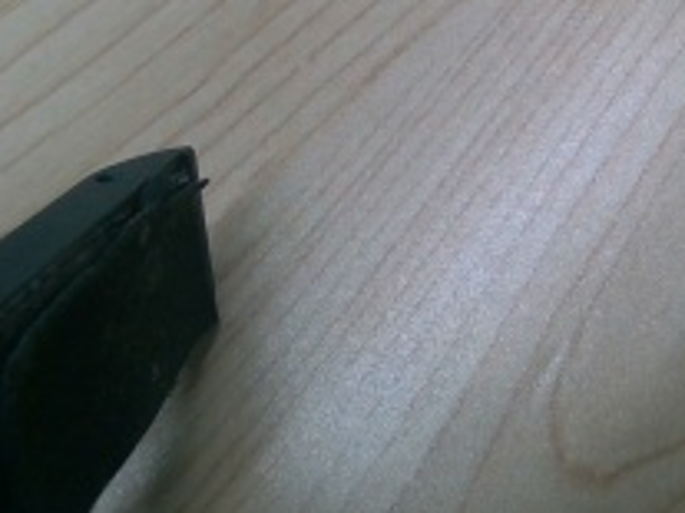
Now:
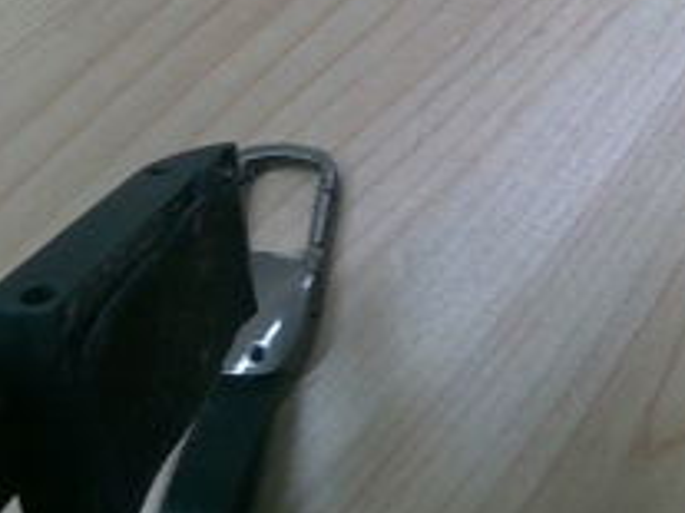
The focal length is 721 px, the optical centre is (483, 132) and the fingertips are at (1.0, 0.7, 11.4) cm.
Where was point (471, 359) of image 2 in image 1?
out of view
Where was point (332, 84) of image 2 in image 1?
[16, 140]
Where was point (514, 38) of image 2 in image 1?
[273, 74]
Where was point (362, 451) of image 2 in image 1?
out of view
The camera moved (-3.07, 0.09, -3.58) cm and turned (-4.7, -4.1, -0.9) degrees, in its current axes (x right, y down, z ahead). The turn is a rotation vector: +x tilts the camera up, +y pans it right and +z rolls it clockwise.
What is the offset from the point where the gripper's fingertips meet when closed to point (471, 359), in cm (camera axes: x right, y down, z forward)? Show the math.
Same point in image 1: out of view, so can't triangulate
Depth by eye ≈ 12.5 cm
Right of the camera = (x − centre x) × depth ÷ focal length = (471 − 483) × 12.5 ÷ 721 = -0.2 cm
Down from the camera = (y − centre y) × depth ÷ focal length = (359 − 132) × 12.5 ÷ 721 = 3.9 cm
Offset = (right, down, depth) − fingertips = (-0.2, 3.9, 12.5) − (1.0, 0.7, 11.4) = (-1.2, 3.2, 1.1) cm
Between the fingers? no
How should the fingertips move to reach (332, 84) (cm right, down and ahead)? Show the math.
Same point in image 1: (16, 140)
Lens distortion: small
With the camera's turn undone = (16, 140) rotated by (4.7, 4.1, 0.9) degrees = (85, 75)
Disparity in x = 85 − 332 = -247 px
Pixels from centre = 85 − 483 = -398 px
Depth = (focal length × move right − pixels from centre × move ahead) ÷ disparity = (721 × (-3.07) − (-398) × (-3.58)) ÷ (-247) = (-2213.47 − 1424.84) ÷ (-247) = -3638.31 ÷ (-247) = 14.7 cm
Right of the camera = (x − centre x) × depth ÷ focal length = (332 − 483) × 14.7 ÷ 721 = -3.1 cm
Down from the camera = (y − centre y) × depth ÷ focal length = (84 − 132) × 14.7 ÷ 721 = -1.0 cm
Offset = (right, down, depth) − fingertips = (-3.1, -1.0, 14.7) − (1.0, 0.7, 11.4) = (-4.1, -1.7, 3.3) cm
Between the fingers? no
